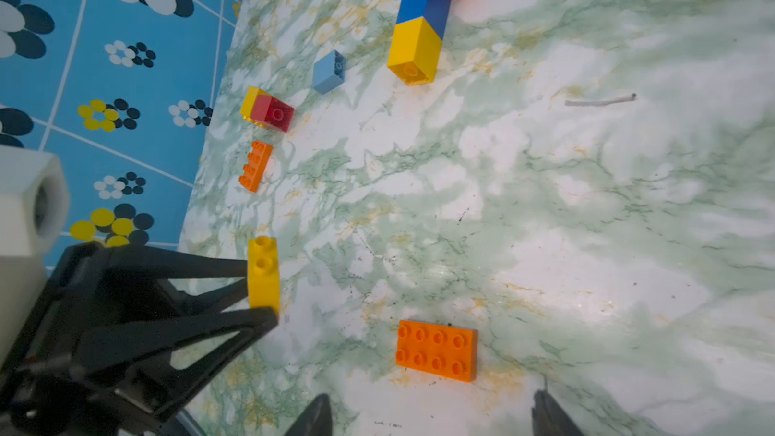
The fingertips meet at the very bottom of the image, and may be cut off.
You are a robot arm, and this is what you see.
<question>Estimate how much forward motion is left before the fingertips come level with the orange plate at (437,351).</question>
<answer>0.106 metres from the fingertips.</answer>
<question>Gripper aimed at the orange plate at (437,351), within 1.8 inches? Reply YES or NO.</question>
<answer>NO.</answer>
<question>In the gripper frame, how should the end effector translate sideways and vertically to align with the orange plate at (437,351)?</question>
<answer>The gripper should go 0.005 metres to the right and 0.086 metres down.</answer>
